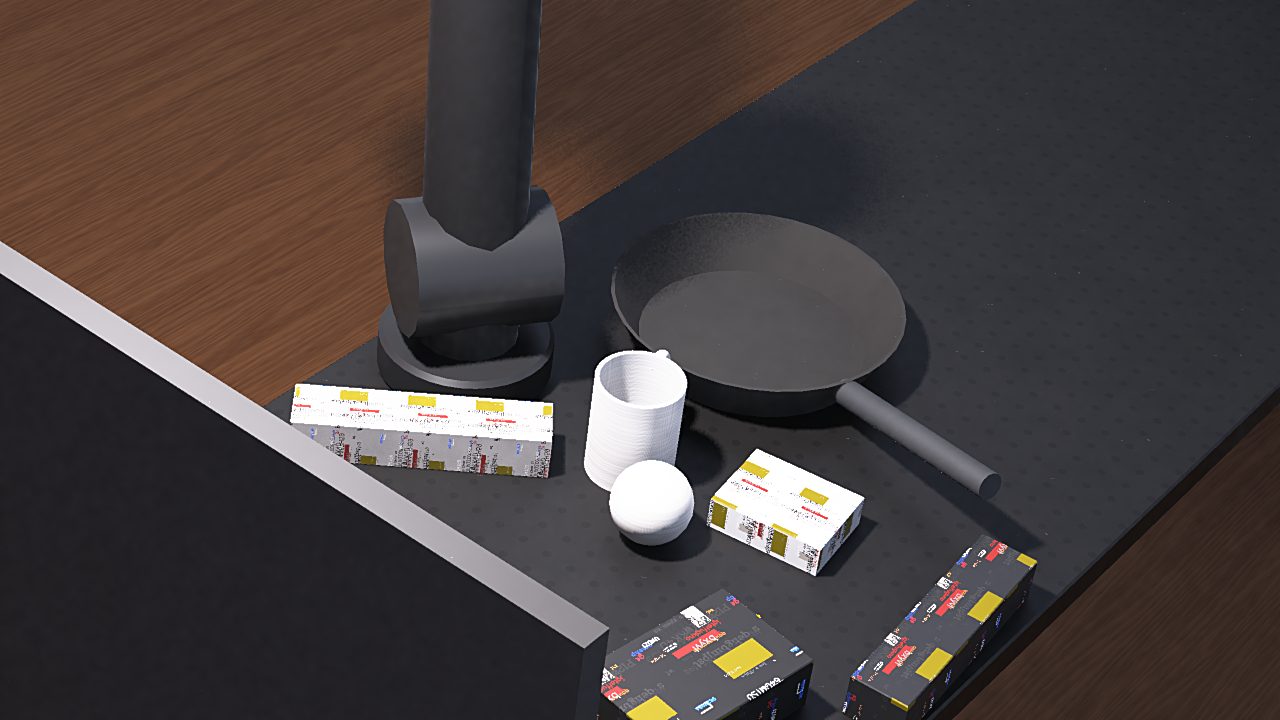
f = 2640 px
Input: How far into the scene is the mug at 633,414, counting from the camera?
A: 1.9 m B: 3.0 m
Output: A: 1.9 m
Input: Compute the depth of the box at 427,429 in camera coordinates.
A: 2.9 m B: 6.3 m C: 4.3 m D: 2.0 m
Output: D: 2.0 m
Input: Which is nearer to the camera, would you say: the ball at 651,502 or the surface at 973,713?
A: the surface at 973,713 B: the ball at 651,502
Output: B: the ball at 651,502
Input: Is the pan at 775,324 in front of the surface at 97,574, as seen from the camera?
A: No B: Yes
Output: A: No
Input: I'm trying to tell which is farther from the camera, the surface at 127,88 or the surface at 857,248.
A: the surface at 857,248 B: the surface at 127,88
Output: B: the surface at 127,88
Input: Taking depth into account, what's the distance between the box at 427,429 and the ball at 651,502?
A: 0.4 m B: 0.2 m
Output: B: 0.2 m
